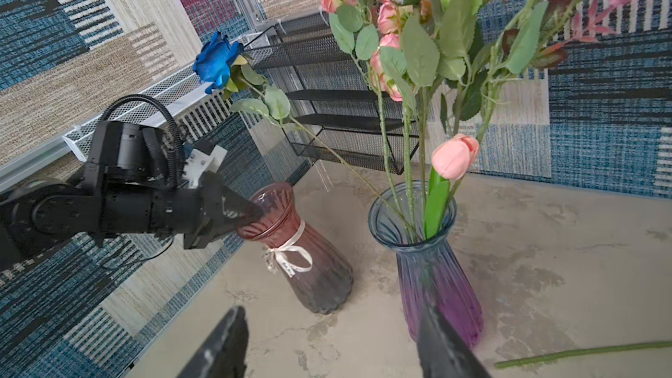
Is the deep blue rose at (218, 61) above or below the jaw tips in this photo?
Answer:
above
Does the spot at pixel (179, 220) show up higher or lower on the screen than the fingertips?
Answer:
higher
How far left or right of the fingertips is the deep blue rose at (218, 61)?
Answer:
left: 12.9 cm
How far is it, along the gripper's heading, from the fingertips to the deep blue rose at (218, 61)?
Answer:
31.9 cm
